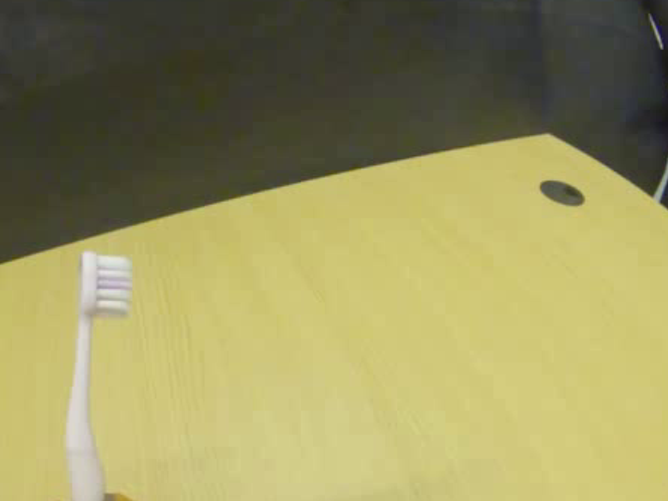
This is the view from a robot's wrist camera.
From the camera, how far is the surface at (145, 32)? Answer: 15.8 in
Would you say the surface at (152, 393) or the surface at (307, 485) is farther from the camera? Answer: the surface at (152, 393)
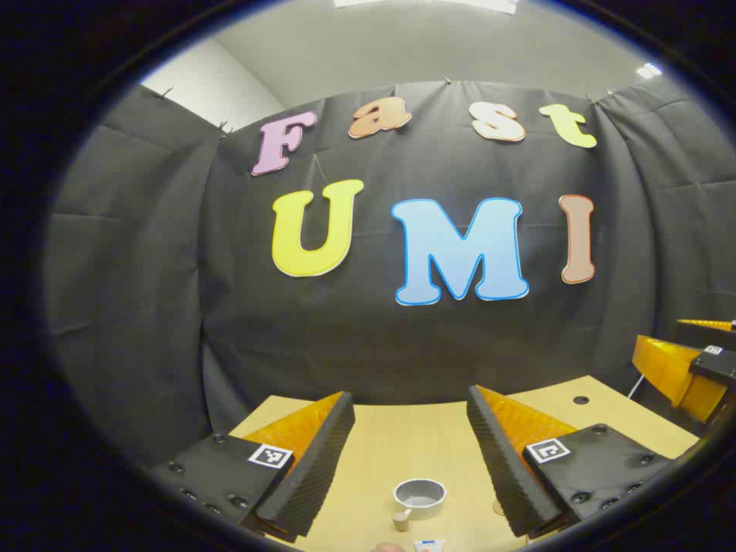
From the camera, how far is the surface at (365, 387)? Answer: 26.9 in
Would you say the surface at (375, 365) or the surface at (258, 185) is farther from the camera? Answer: the surface at (258, 185)
